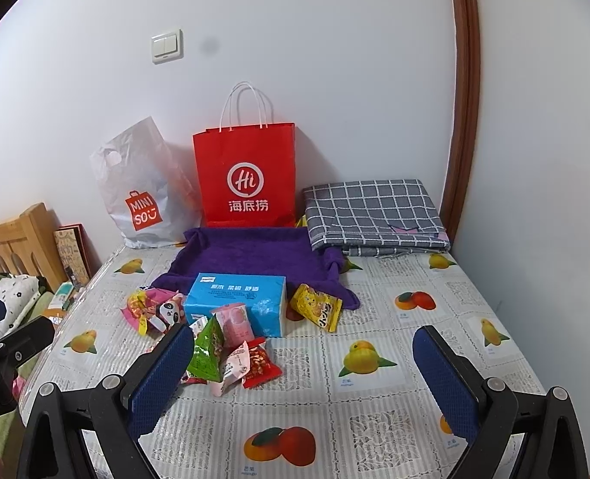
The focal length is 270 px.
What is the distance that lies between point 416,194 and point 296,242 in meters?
0.361

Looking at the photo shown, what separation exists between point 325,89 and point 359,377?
627mm

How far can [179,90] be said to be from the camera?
57.0cm

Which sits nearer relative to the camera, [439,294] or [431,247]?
[439,294]

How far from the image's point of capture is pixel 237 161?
1.863 ft

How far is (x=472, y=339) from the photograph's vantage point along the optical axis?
1.134ft

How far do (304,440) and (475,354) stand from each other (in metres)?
0.290

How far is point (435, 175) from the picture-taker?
2.301ft

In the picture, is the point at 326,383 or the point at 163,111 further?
the point at 163,111

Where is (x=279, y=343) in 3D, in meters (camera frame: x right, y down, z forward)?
(-0.025, 0.158, 0.383)

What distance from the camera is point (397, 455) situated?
0.214 m

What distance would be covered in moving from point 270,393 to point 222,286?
0.605 ft

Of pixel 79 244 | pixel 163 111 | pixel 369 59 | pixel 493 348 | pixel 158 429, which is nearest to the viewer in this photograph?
pixel 158 429

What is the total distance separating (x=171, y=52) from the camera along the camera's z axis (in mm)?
509

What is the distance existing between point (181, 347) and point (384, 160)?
71.1 cm

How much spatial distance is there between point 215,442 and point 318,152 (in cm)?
66.2

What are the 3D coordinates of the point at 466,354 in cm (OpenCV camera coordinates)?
(26.7, 17.8, 32.4)

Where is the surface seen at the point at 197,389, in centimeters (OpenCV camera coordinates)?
(-13.5, 20.1, 30.3)

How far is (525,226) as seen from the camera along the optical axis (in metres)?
0.434

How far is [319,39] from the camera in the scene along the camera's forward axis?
0.519 meters

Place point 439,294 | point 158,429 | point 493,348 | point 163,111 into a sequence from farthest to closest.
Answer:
1. point 163,111
2. point 439,294
3. point 493,348
4. point 158,429

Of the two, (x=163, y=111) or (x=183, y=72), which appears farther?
(x=163, y=111)

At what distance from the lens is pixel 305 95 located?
0.598 metres
